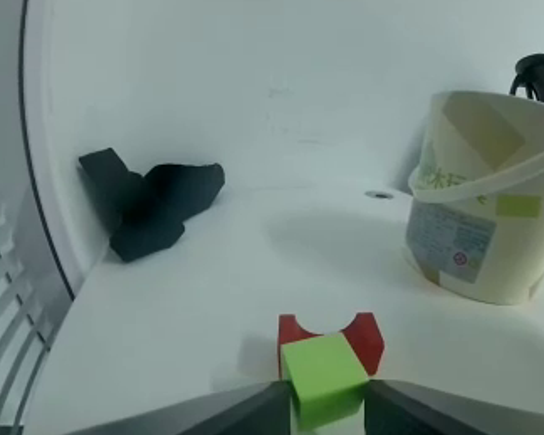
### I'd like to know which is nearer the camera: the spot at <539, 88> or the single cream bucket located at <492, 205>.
the single cream bucket located at <492, 205>

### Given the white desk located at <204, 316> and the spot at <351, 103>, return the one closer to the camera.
the white desk located at <204, 316>

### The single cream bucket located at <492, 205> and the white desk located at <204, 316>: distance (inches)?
approx. 9.9 inches

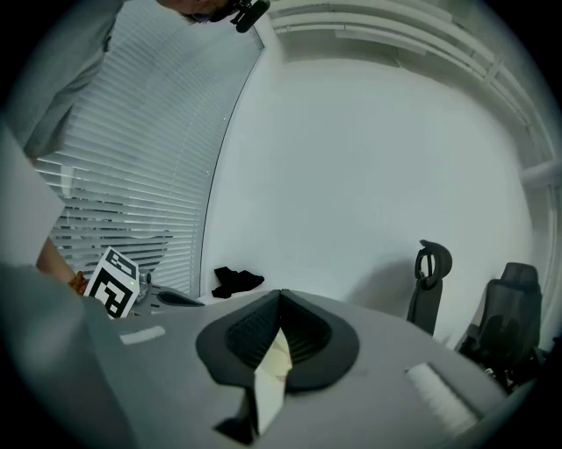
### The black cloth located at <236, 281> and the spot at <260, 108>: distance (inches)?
approx. 41.7 inches

